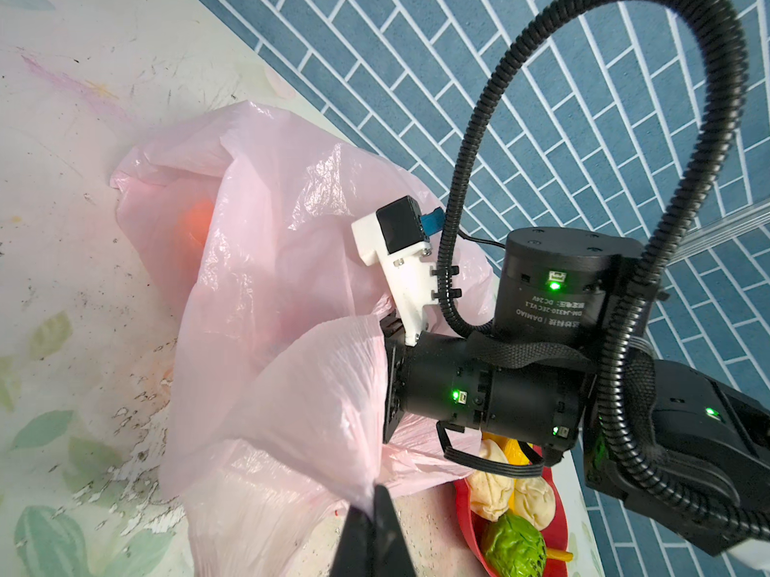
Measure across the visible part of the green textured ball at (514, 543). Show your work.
Actual size: about 7.5 cm
Edge pixels: (479, 543), (545, 543)
Size in the image = 545 - 479 = 66 px
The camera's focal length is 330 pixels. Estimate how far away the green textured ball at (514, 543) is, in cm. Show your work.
Distance = focal length * actual size / size in the image = 330 * 7.5 / 66 = 37.5 cm
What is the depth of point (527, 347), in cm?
17.7
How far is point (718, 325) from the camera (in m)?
0.694
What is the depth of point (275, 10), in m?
0.474
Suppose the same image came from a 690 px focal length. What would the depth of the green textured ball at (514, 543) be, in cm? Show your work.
Distance = focal length * actual size / size in the image = 690 * 7.5 / 66 = 78.4 cm
